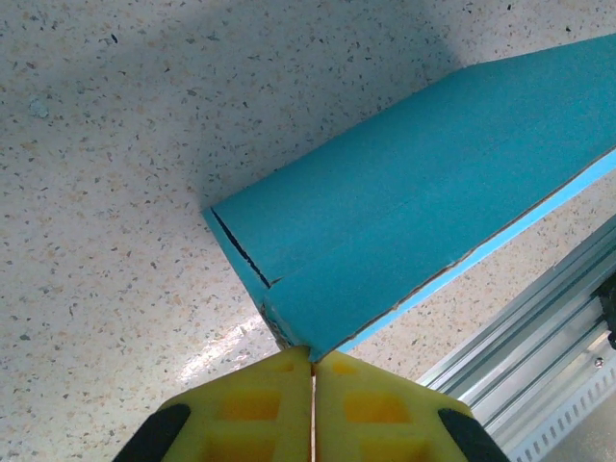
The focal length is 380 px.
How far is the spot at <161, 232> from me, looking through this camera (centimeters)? 20.8 cm, roughly.
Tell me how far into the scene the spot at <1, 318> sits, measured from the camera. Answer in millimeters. Close to 189 mm.
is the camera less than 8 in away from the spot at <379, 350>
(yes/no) No.
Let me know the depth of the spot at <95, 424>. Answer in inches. The depth is 8.4 in.
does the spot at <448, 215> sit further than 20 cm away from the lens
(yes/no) No.
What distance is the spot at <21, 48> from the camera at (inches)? Maybe 6.8 in.
